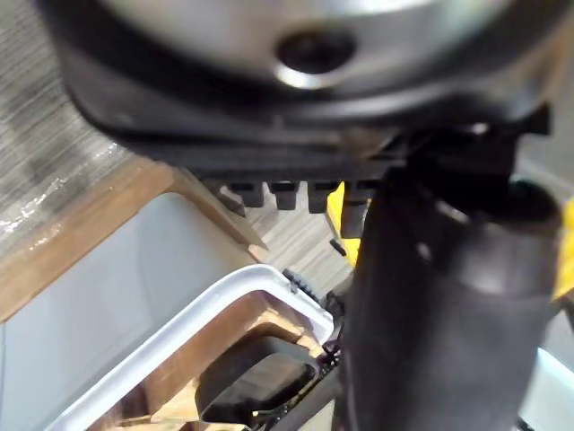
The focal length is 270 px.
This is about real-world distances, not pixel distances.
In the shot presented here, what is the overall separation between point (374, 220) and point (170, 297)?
360mm

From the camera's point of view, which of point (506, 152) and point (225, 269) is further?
point (225, 269)

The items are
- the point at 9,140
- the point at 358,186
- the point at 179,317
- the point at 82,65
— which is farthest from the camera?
the point at 9,140

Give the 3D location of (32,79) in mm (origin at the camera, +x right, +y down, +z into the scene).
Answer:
(-484, -274, 473)

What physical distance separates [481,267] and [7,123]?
0.757 m

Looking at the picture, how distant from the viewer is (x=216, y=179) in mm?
68

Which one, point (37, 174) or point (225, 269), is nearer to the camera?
point (225, 269)

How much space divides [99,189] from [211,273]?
0.421 metres

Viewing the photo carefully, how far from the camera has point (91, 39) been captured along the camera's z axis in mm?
39

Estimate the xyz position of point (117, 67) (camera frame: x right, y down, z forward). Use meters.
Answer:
(-0.029, -0.026, 0.042)

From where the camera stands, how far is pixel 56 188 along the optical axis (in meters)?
0.607

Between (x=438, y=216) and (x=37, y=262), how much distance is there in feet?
2.541

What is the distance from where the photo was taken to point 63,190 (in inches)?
24.09

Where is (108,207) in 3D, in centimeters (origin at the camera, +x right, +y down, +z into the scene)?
(-38.8, -4.5, 54.5)

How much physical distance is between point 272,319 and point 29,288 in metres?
0.525

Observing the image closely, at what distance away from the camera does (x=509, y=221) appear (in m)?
0.041

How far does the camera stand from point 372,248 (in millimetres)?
59

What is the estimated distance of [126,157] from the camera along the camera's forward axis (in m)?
0.595

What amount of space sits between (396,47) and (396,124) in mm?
12

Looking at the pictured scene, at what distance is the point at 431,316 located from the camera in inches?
1.87

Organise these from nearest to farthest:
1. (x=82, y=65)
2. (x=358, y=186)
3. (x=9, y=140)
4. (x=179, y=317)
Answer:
(x=82, y=65)
(x=358, y=186)
(x=179, y=317)
(x=9, y=140)

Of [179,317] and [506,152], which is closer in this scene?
[506,152]

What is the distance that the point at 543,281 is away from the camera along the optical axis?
42mm
